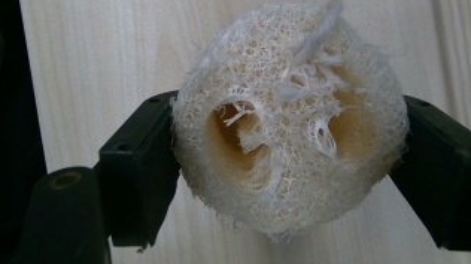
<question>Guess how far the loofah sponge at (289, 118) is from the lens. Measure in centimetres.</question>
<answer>It's roughly 7.0 centimetres from the lens.</answer>
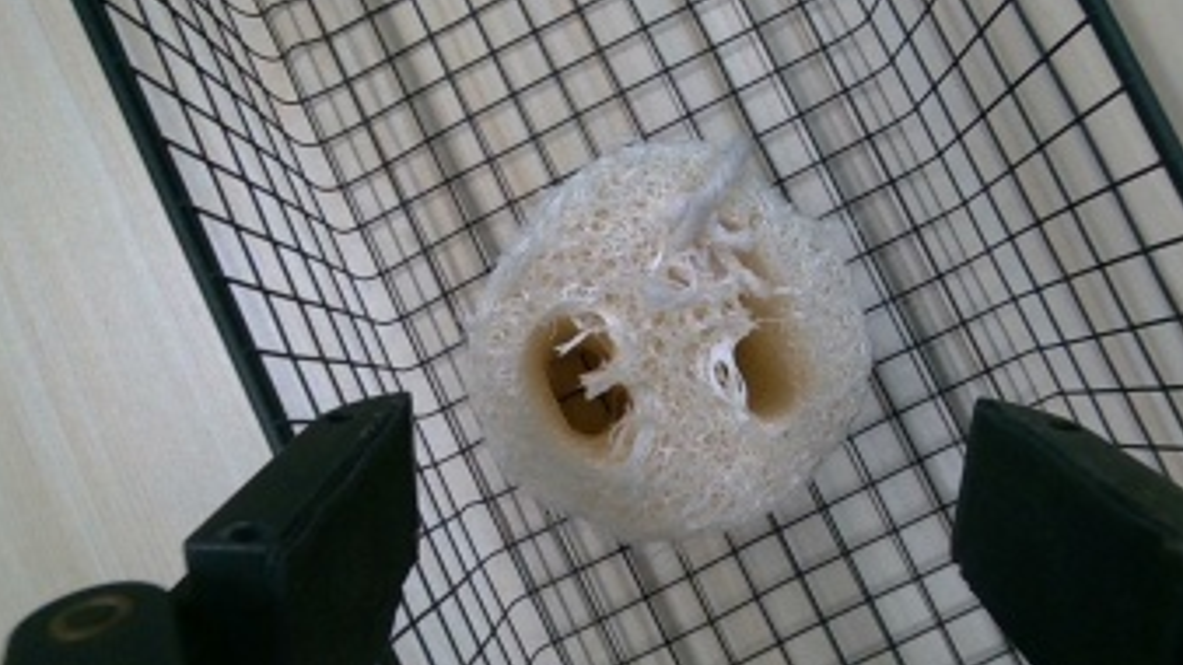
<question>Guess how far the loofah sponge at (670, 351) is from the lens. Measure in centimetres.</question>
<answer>It's roughly 11.6 centimetres from the lens.</answer>
